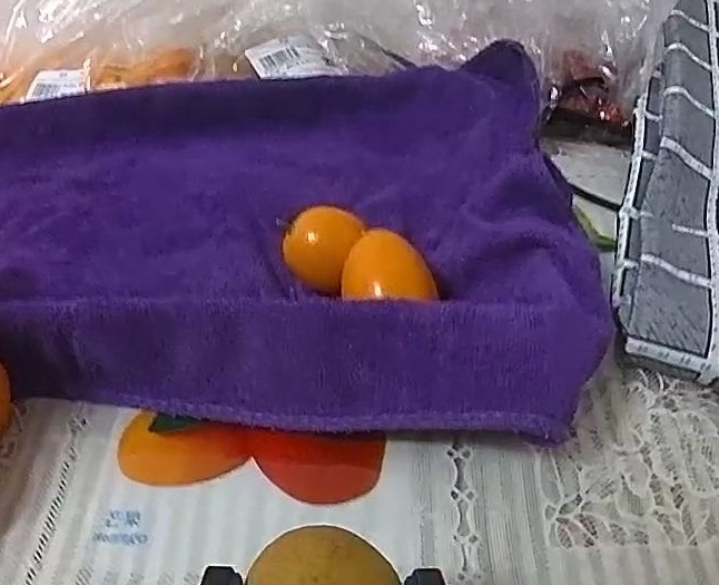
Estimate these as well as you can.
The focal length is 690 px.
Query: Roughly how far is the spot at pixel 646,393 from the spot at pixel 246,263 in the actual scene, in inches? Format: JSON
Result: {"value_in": 6.2}
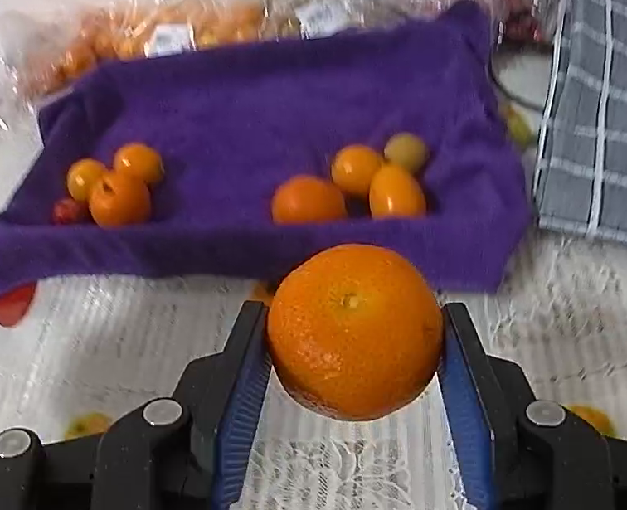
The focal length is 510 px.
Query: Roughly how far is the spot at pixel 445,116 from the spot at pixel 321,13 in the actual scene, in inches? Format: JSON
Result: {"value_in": 6.5}
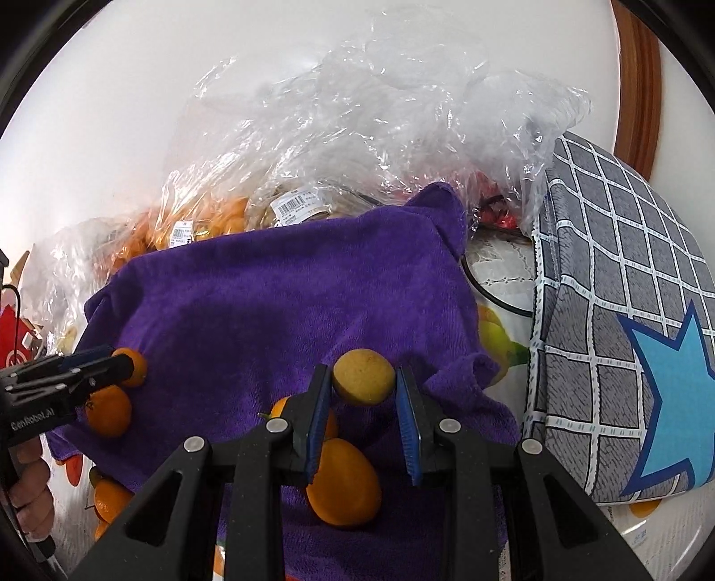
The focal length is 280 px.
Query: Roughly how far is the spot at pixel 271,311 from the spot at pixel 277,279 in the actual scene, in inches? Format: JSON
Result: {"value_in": 1.3}
